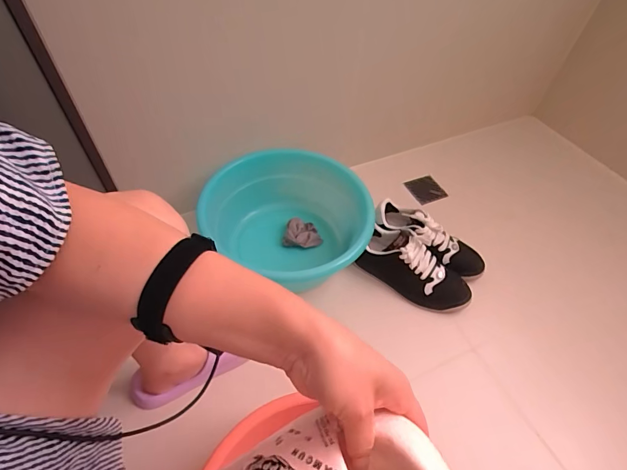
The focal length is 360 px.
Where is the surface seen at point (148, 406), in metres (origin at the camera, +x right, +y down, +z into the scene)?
(-0.295, 0.307, 0.642)

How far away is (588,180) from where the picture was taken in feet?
3.36

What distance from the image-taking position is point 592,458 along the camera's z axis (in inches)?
32.59

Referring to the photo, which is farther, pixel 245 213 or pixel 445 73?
pixel 445 73

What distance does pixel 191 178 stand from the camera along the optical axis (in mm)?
923

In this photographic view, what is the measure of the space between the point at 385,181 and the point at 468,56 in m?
0.52

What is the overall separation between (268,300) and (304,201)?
68.5 cm

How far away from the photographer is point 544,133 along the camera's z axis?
43.74 inches

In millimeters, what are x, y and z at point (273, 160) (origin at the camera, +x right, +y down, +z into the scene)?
(-100, -182, 885)

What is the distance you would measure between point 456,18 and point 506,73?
1.223ft

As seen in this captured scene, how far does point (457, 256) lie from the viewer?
0.83 metres

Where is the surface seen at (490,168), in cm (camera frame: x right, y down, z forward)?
(54.1, -20.5, 114.0)

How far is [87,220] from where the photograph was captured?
0.25 meters

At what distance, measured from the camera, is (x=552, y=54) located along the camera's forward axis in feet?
4.14

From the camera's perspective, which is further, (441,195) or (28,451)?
(441,195)

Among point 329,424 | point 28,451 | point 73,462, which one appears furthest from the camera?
point 73,462

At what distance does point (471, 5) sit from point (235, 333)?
1.17m

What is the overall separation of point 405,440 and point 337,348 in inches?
3.31

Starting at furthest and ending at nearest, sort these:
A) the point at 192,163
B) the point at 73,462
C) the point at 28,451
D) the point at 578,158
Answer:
the point at 578,158
the point at 192,163
the point at 73,462
the point at 28,451

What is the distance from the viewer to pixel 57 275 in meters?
0.24

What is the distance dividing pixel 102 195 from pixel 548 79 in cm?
154.5

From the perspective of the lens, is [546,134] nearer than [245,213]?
No

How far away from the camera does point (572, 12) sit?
1148 millimetres
